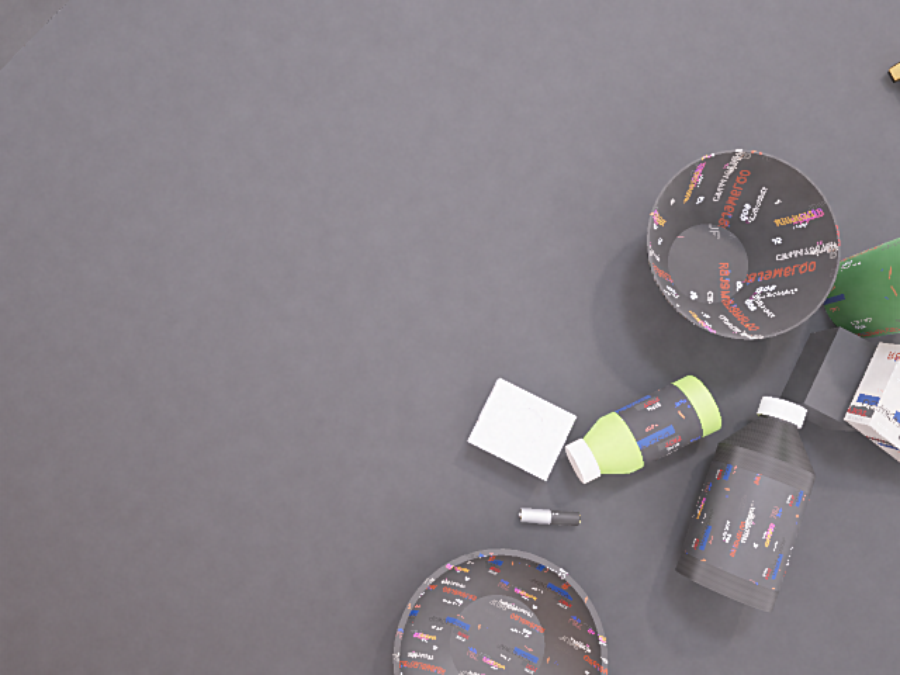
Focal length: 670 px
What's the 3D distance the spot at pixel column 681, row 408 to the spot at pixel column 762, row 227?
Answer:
160 mm
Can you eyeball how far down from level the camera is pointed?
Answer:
84°
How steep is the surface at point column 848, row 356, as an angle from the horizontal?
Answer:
0°
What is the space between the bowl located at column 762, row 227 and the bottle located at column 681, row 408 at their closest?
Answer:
38 mm
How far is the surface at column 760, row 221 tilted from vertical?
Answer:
32°
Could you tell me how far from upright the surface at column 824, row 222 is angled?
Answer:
18°
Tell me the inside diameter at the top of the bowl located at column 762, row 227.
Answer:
132 mm
